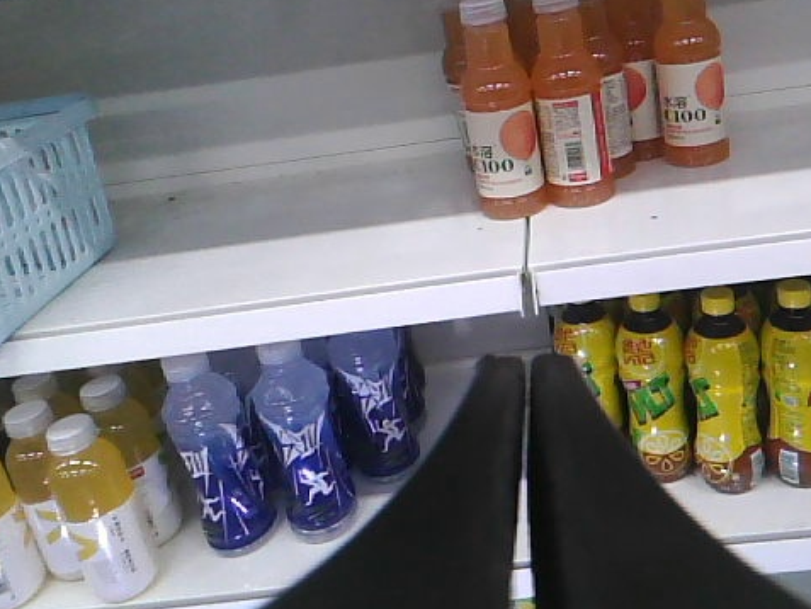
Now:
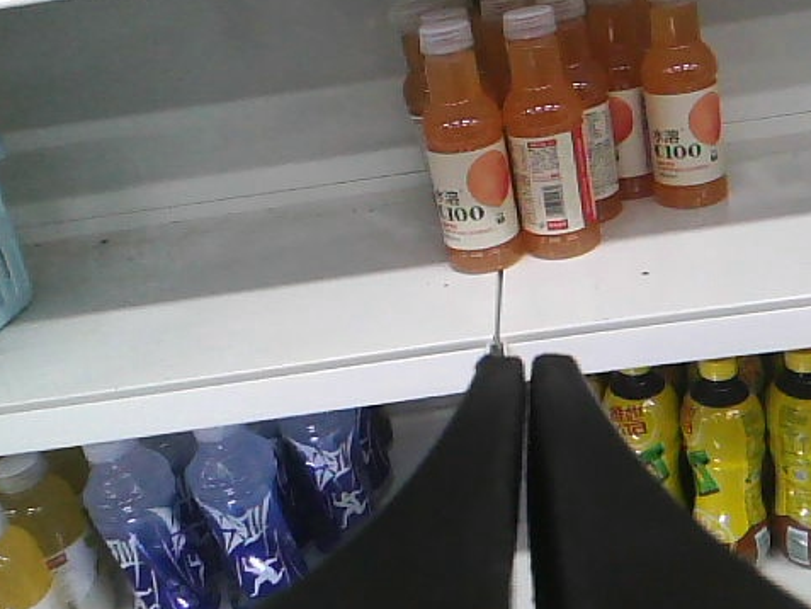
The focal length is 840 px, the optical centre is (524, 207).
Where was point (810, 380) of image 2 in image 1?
[799, 314]
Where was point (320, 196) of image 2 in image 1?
[363, 160]
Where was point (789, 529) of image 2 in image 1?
[781, 451]
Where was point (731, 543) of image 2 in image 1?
[729, 462]
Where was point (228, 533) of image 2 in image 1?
[287, 447]
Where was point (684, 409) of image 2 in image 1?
[688, 341]
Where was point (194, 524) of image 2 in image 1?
[254, 447]
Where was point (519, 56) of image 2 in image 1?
[546, 28]
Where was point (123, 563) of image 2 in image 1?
[194, 473]
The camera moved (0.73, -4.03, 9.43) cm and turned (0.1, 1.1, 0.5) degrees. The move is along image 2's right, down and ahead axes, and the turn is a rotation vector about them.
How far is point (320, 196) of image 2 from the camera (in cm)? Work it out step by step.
Same point in image 1: (363, 160)
Lens distortion: small
Corrected for the turn = (363, 160) rotated by (-0.1, -1.1, -0.5) degrees = (346, 163)
Parallax in y = 163 − 196 = -33 px
Pixels from centre = 163 − 207 = -44 px
Depth = (focal length × move down − pixels from centre × move ahead) / parallax = (840 × (-4.03) − (-44) × 9.43) / (-33) = (-3385.2 − (-414.92)) / (-33) = -2970.28 / (-33) = 90.0 cm
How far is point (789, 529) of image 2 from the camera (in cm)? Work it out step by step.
Same point in image 1: (781, 451)
Lens distortion: small
Corrected for the turn = (781, 451) rotated by (-0.1, -1.1, -0.5) degrees = (766, 449)
Parallax in y = 449 − 529 = -80 px
Pixels from centre = 449 − 207 = 242 px
Depth = (focal length × move down − pixels from centre × move ahead) / parallax = (840 × (-4.03) − 242 × 9.43) / (-80) = (-3385.2 − 2282.06) / (-80) = -5667.26 / (-80) = 70.8 cm
